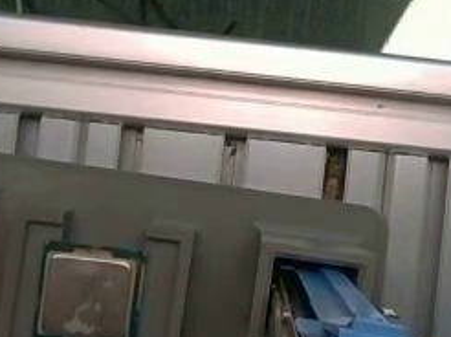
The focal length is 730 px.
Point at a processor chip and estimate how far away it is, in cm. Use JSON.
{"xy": [88, 295], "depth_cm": 25.7}
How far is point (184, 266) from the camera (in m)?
0.262
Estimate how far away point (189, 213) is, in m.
0.270
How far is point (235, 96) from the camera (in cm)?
28.4
